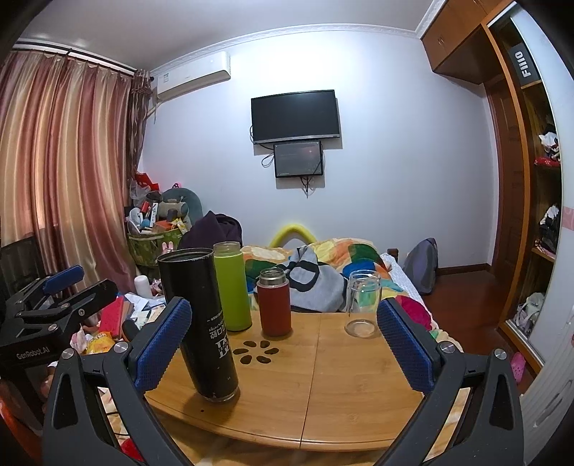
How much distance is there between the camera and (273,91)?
1664 mm

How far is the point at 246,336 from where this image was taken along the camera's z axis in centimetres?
40.6

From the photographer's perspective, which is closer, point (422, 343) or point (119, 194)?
point (422, 343)

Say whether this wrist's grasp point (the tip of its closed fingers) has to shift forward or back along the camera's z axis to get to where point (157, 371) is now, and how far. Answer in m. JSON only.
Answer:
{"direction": "back", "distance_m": 0.060}

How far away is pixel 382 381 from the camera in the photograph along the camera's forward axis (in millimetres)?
251

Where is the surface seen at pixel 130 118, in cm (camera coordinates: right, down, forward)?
(-158.8, -125.5, 166.8)

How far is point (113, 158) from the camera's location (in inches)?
61.40

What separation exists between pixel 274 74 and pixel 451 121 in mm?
1722

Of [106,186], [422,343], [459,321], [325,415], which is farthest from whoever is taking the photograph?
[106,186]

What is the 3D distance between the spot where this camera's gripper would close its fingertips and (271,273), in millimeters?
269

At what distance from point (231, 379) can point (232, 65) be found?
2.374 m

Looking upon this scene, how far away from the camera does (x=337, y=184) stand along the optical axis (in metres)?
1.783

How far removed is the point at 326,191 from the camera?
5.958 feet

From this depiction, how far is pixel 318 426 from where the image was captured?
7.51 inches

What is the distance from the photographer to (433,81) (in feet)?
4.398

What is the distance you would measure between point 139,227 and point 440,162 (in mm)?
2823

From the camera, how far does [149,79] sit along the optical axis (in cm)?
170.4

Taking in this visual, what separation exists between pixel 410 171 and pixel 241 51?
1.975m

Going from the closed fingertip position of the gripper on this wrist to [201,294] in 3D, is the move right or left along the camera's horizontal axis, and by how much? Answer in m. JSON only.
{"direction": "left", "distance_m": 0.081}

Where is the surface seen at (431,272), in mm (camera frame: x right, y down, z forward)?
(1214, 280, 1490)

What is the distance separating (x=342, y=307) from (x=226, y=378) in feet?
1.570

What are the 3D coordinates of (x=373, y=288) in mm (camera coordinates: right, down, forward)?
(162, 88, 362)

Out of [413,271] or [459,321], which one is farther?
[413,271]

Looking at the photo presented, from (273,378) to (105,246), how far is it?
1.895m

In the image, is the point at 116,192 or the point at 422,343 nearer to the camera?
the point at 422,343

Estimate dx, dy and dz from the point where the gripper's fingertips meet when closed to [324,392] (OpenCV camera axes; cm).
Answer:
(5.8, 17.7, 12.0)

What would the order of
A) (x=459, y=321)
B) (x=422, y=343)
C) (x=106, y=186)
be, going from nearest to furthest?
(x=422, y=343) < (x=459, y=321) < (x=106, y=186)
